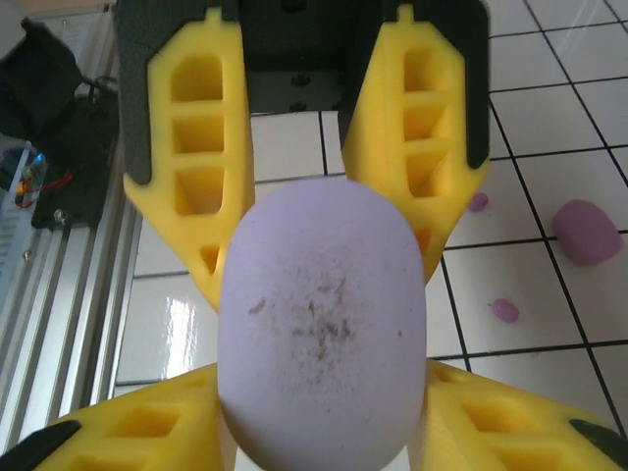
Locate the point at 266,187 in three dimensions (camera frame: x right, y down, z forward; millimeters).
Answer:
(-51, -56, 417)

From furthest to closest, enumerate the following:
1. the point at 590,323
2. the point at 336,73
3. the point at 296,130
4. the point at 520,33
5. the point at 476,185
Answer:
the point at 520,33 > the point at 296,130 > the point at 590,323 > the point at 336,73 > the point at 476,185

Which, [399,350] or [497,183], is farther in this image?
[497,183]

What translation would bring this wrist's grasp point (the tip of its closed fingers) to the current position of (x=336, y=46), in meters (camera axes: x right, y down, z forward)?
(0.005, -0.092, 0.022)

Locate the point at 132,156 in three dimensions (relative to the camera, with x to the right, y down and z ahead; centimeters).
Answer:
(-3.8, -1.7, 8.1)

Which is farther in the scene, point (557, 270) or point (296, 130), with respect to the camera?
point (296, 130)

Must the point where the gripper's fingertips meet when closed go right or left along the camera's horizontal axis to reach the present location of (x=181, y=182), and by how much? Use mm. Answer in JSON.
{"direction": "left", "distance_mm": 31}

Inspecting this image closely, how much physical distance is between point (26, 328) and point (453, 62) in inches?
16.84

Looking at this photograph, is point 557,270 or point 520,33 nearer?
point 557,270

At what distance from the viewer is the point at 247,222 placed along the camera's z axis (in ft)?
0.249

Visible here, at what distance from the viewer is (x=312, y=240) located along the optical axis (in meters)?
0.073

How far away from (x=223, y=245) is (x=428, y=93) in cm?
5.7

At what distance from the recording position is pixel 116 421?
67 mm

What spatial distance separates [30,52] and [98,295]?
8.95 inches

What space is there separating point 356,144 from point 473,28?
38 millimetres

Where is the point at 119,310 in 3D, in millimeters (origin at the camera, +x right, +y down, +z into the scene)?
(-184, 67, 365)

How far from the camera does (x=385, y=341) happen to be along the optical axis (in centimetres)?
7.0

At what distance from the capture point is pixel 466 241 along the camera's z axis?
0.369 m

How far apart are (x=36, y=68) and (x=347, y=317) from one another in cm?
41.2

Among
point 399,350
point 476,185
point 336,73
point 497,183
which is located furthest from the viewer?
point 497,183

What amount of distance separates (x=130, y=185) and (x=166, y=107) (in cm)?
1.8

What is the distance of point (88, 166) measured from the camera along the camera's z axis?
433 millimetres

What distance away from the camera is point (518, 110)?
1.453 ft

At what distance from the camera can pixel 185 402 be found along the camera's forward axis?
0.231 feet

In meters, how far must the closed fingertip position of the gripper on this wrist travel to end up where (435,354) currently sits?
0.258

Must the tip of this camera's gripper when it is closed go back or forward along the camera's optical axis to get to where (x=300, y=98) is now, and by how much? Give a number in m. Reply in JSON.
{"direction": "forward", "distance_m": 0.041}

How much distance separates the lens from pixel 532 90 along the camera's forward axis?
0.455 meters
